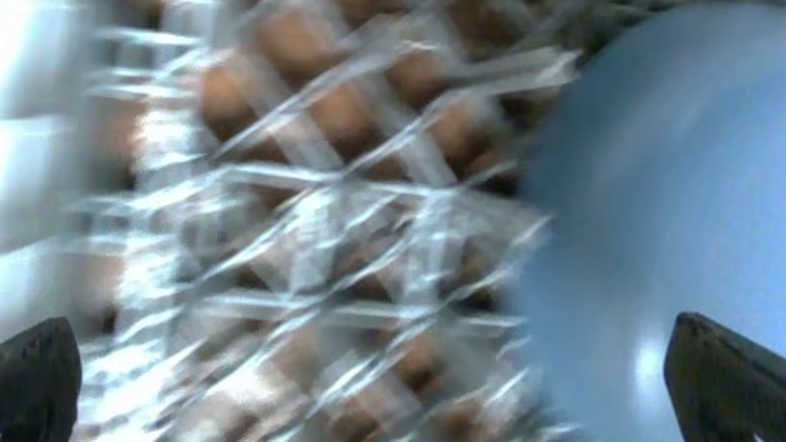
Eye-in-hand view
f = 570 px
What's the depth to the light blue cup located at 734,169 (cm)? Approximately 18.6 cm.
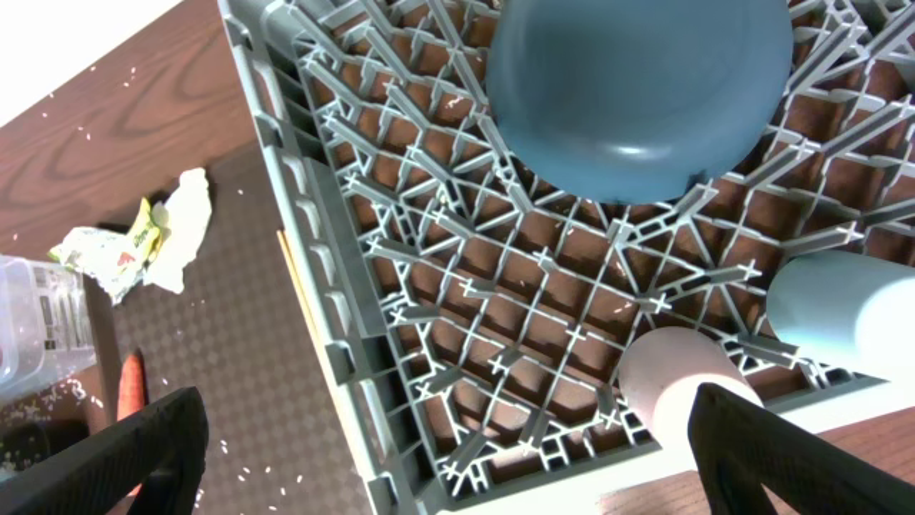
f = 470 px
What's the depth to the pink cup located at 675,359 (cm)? Approximately 28.0 cm.
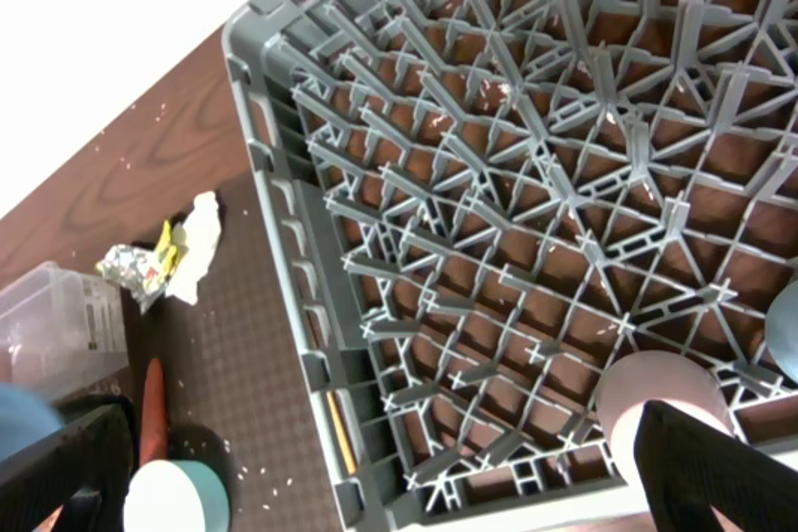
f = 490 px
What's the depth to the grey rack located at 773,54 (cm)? Approximately 31.5 cm.
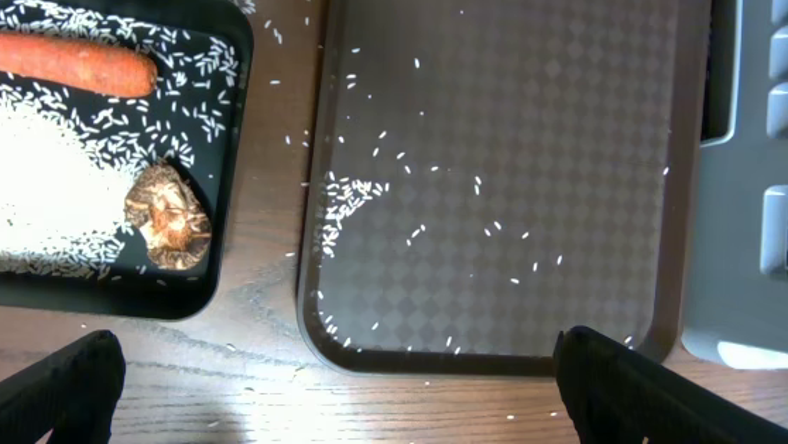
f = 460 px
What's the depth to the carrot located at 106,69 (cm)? Approximately 26.0 cm.
